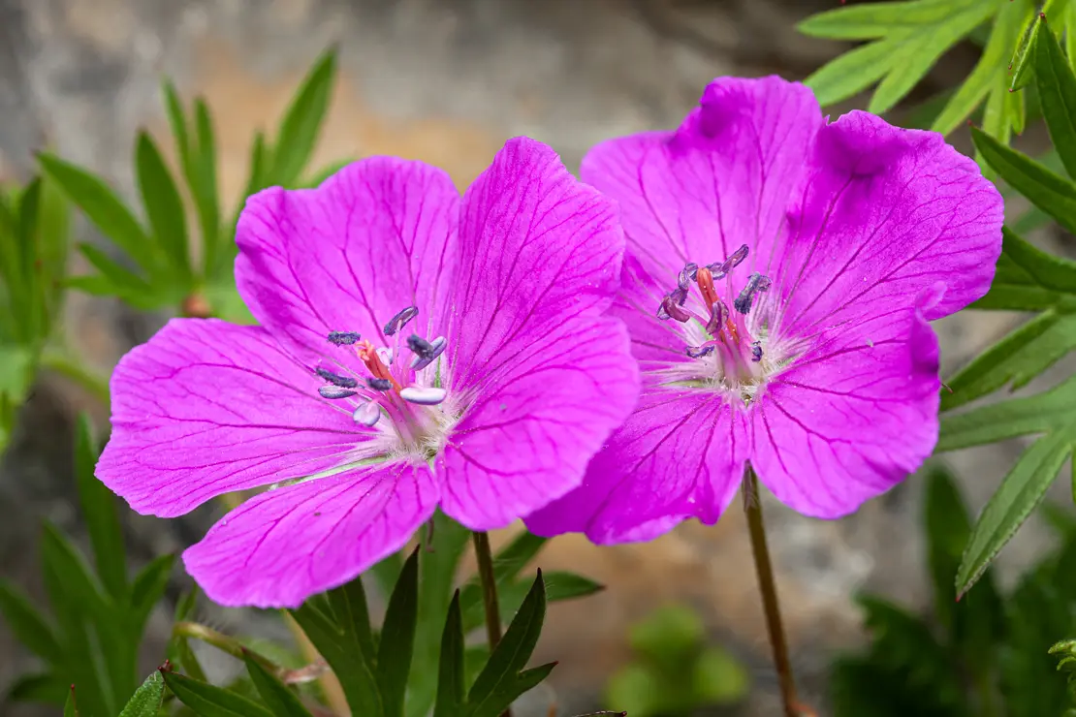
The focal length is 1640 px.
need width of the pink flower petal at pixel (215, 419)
1.6cm.
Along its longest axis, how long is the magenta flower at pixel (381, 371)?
3.8cm.
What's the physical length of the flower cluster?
6.3cm.
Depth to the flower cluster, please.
10.5cm.
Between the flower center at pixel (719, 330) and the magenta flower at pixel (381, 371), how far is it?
2.4cm.
